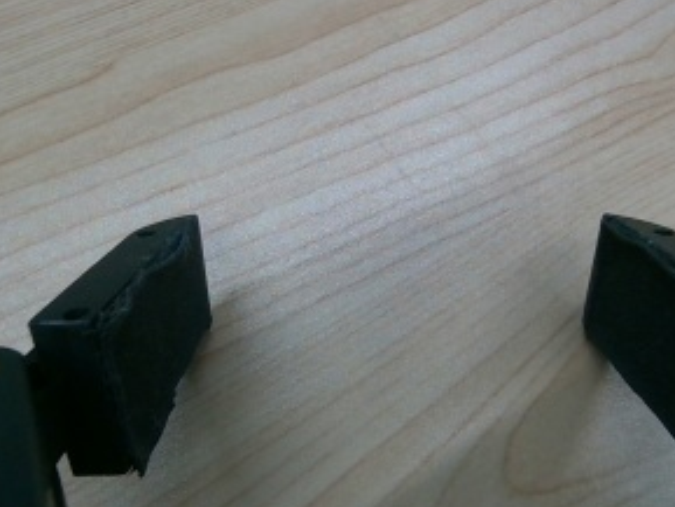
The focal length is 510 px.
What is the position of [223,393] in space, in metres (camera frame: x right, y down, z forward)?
(-0.022, 0.027, 0.098)

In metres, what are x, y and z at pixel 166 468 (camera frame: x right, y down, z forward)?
(-0.031, 0.039, 0.092)

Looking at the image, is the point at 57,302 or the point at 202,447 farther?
the point at 202,447

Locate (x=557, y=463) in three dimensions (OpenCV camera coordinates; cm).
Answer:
(4.0, 3.8, 8.9)

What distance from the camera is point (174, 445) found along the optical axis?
9.4 cm

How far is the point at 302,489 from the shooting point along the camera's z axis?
0.090m

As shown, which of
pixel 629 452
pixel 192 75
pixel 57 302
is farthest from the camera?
pixel 192 75

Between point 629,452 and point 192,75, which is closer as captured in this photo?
point 629,452

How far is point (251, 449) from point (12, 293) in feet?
0.198

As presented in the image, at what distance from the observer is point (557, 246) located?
108 millimetres

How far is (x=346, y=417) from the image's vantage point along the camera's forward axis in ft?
0.311

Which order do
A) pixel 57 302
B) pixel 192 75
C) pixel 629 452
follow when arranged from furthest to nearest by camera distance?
pixel 192 75
pixel 629 452
pixel 57 302

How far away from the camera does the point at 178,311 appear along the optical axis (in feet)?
0.264

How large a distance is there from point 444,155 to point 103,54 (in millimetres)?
93

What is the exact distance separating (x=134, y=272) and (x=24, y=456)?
2.8cm

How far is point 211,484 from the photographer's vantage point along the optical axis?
3.57 inches

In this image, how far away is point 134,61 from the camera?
0.135 m

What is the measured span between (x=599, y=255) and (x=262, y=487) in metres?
0.071

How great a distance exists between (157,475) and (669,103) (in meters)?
0.143

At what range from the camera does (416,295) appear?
0.104 m

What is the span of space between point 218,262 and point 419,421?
0.053 meters

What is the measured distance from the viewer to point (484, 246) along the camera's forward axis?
10.8 cm

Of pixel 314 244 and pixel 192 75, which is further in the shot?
pixel 192 75
